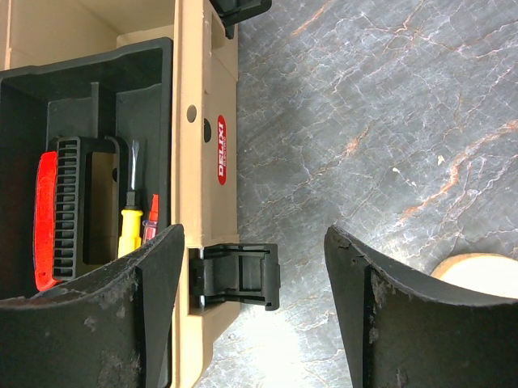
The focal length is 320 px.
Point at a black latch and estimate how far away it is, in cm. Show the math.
Position in the image: (239, 272)
Edges: (189, 277), (279, 277)
Size in pixels = 279 - 189 = 90 px
Physical size ~ 7.1 cm
Depth = focal length * physical size / size in pixels = 320 * 7.1 / 90 = 25.2 cm
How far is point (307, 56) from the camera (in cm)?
40.5
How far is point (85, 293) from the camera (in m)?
0.073
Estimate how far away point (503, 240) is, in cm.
32.7
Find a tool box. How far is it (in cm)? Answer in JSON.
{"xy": [99, 76], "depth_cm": 29.7}
